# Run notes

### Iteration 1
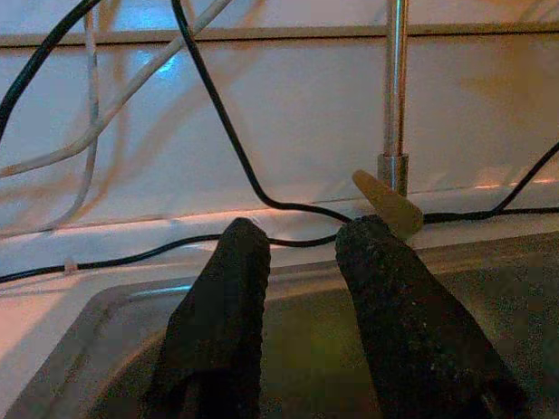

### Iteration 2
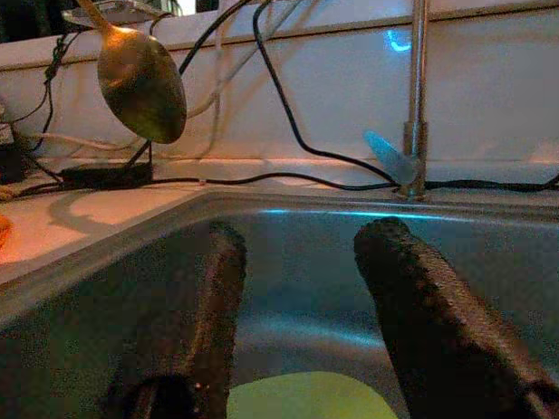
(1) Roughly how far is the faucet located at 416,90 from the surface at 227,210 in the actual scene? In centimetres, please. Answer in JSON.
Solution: {"answer_cm": 24.1}
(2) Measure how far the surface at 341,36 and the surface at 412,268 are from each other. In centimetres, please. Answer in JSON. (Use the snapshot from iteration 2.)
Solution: {"answer_cm": 40.4}
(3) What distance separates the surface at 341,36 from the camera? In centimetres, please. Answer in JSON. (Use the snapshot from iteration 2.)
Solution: {"answer_cm": 41.7}
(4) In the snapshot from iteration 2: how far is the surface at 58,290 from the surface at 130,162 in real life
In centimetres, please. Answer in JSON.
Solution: {"answer_cm": 29.2}
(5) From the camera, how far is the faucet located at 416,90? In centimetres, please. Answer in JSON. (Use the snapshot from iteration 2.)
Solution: {"answer_cm": 37.0}
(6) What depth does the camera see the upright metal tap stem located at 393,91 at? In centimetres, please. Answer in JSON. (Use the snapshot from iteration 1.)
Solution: {"answer_cm": 29.8}
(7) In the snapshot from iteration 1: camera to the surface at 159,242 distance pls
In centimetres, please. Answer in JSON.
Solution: {"answer_cm": 34.0}
